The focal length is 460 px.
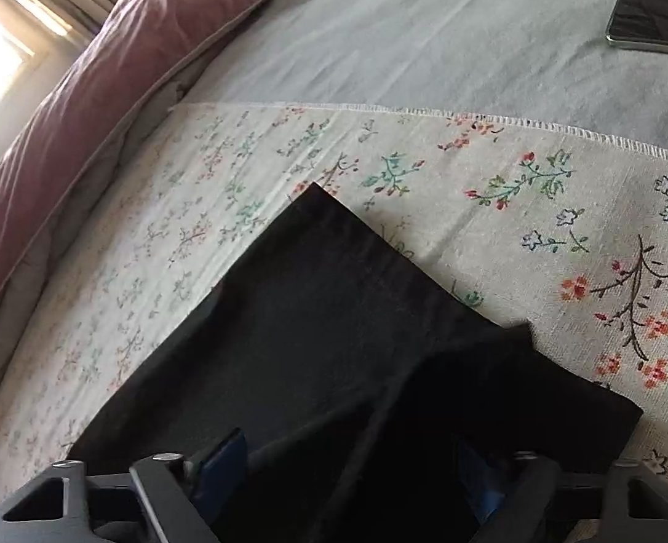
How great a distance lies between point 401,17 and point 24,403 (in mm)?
623

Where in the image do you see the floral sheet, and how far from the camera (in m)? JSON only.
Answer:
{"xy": [624, 219], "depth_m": 0.154}

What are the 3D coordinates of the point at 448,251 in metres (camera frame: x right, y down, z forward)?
(0.051, -0.009, 0.201)

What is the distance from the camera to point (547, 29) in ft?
0.795

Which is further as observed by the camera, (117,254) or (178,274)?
(117,254)

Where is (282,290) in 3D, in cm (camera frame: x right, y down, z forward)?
(-2.8, 1.0, 25.0)

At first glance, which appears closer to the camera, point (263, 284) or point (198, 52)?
point (263, 284)

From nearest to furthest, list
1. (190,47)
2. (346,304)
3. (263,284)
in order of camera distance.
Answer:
(346,304) < (263,284) < (190,47)

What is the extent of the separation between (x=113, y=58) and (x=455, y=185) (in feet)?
2.229

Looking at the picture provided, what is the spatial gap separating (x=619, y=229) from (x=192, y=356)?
22.4cm

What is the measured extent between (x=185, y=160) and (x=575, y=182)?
42.7 centimetres

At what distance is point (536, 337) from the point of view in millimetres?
154

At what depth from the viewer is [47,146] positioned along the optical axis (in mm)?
615

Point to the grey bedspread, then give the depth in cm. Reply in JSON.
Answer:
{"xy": [470, 35], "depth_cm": 28.8}

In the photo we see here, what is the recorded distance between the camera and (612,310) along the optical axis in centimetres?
14.1

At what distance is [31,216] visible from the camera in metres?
0.610

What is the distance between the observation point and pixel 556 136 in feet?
0.639

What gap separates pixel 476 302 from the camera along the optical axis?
0.178 metres

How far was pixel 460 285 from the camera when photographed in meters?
0.187
